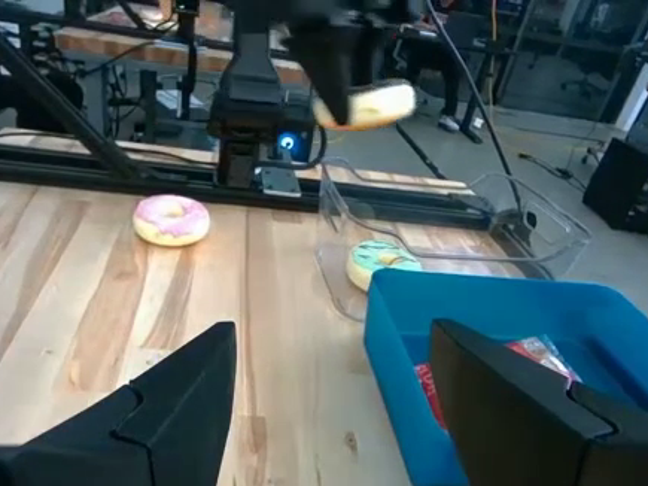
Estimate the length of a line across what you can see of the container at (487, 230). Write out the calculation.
Real size: about 27.8 cm
Edge pixels: (317, 237), (574, 261)
Apparent size = sqrt((574 - 317)^2 + (261 - 237)^2) = 258 px
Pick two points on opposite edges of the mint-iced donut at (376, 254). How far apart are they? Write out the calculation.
Real size: about 7.0 cm
Edge pixels: (347, 273), (405, 251)
Apparent size = sqrt((405 - 347)^2 + (273 - 251)^2) = 62 px
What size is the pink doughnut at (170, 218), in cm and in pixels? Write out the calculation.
Real size: about 8.1 cm
Edge pixels: (133, 220), (209, 220)
Apparent size = 209 - 133 = 76 px
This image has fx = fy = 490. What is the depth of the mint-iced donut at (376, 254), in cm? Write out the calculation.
Distance = focal length * real size / apparent size = 490 * 7.0 / 62 = 55.3 cm
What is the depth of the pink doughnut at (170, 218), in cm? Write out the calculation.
Distance = focal length * real size / apparent size = 490 * 8.1 / 76 = 52.2 cm
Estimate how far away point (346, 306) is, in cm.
48.7
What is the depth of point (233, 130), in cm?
59.6
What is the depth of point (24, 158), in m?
0.620
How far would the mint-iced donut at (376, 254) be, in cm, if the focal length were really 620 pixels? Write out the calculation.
Distance = focal length * real size / apparent size = 620 * 7.0 / 62 = 70.0 cm
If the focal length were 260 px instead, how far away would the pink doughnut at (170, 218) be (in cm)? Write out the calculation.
Distance = focal length * real size / apparent size = 260 * 8.1 / 76 = 27.7 cm
